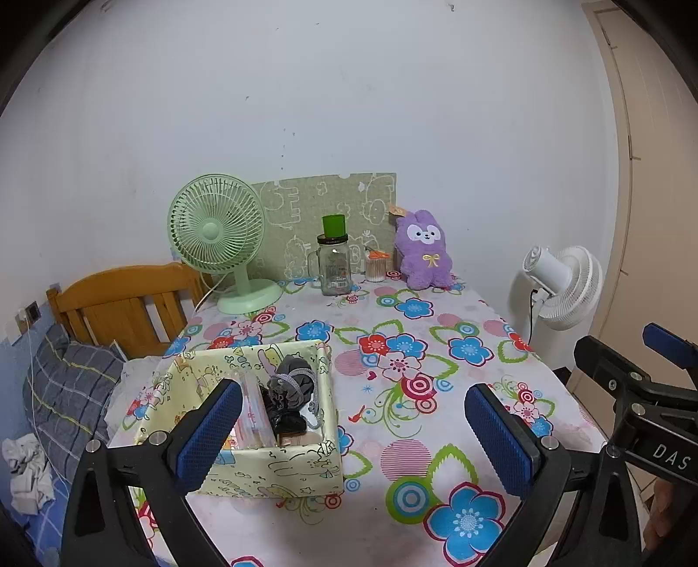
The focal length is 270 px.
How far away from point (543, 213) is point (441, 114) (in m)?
0.497

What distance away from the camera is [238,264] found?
0.531 metres

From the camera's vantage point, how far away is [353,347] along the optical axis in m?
0.455

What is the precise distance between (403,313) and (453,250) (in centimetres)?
35.0

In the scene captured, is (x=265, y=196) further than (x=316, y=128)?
Yes

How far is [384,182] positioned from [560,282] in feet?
1.983

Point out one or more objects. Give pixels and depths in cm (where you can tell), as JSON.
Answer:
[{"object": "flowered table", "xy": [405, 418], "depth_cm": 31.3}, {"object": "wooden headboard", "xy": [117, 300]}, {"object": "green board", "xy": [323, 209]}, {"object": "white fan", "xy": [560, 284], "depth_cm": 63.3}, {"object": "pale yellow fabric box", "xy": [244, 418]}, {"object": "small jar", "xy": [376, 266], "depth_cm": 68.1}]

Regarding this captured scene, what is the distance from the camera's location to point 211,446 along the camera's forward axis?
0.075 m

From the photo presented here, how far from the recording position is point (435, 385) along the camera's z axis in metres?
0.358

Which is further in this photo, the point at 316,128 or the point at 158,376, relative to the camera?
the point at 316,128

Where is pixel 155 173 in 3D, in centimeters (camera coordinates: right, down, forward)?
(-57.3, -38.4, 55.6)

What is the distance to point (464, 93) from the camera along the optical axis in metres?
0.541

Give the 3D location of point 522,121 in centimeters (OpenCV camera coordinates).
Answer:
(54.8, -58.9, 57.5)

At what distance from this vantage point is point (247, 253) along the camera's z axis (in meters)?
0.522

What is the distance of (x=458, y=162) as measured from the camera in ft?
2.119

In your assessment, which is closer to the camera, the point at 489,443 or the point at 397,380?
the point at 489,443

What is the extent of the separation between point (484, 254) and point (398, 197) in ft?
1.112

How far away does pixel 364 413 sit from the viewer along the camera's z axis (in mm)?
326
